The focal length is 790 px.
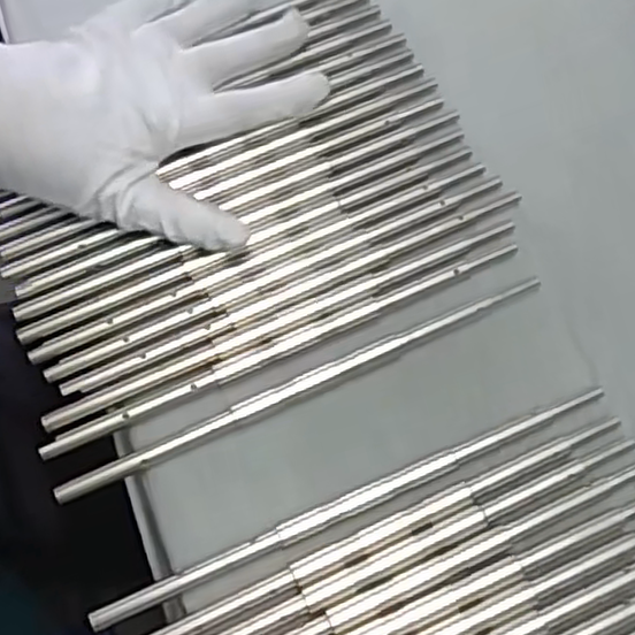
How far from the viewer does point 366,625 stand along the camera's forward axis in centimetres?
28.9

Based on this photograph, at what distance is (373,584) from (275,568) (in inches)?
1.44

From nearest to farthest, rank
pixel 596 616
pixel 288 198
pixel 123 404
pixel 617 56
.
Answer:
pixel 596 616 → pixel 123 404 → pixel 288 198 → pixel 617 56

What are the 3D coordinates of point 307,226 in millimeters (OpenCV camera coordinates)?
(-4, -41, 349)

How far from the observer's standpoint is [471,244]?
1.144 ft

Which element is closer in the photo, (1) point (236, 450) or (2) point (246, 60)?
(1) point (236, 450)

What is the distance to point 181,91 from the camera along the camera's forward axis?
350 millimetres

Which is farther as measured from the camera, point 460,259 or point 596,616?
point 460,259

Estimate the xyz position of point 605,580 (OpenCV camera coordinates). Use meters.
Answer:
(0.107, 0.097, 0.295)

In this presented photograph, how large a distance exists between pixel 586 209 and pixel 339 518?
179mm

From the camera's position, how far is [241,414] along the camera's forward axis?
1.046 feet

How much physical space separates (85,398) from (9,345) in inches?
8.77

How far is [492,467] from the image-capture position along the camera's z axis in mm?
312

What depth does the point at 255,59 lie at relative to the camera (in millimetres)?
370

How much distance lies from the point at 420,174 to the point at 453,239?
3.5cm

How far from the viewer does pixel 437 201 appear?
35.4 centimetres

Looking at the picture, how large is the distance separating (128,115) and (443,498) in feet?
0.67

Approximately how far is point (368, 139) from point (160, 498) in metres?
0.18

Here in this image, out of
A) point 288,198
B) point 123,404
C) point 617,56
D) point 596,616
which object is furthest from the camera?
point 617,56

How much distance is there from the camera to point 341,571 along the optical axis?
0.970 feet

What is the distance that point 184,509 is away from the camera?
0.31 m

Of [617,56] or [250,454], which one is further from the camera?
[617,56]

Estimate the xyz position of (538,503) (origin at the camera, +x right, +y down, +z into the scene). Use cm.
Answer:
(8.5, 7.1, 30.6)
